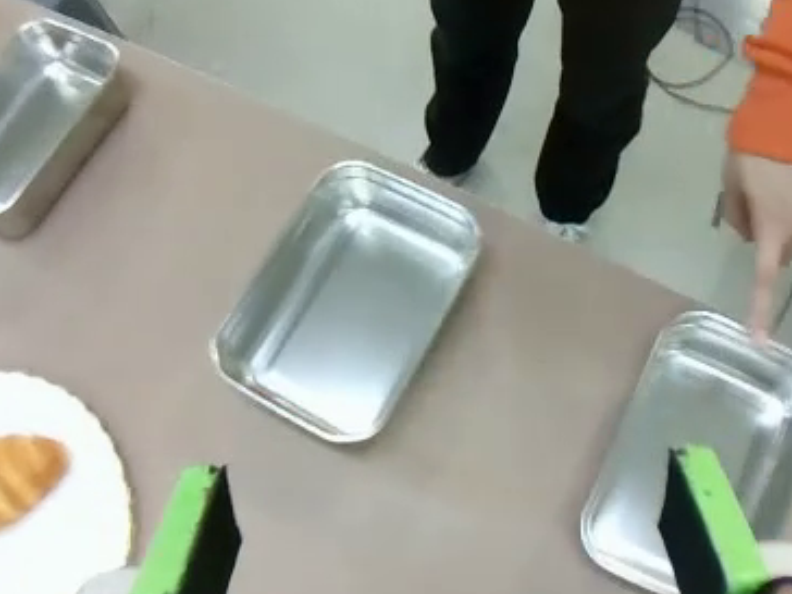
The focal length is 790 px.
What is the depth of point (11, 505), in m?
0.481
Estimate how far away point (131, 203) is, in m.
0.614
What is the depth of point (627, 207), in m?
1.602
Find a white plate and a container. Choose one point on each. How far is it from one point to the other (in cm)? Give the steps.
White plate: at (22, 575), depth: about 48.4 cm
Container: at (331, 329), depth: about 56.3 cm
Gap across the image: about 28.1 cm
Depth gap = 56.3 - 48.4 = 7.9 cm
Distance = sqrt(gap across the image^2 + depth gap^2) = sqrt(28.1^2 + 7.9^2) = 29.2 cm
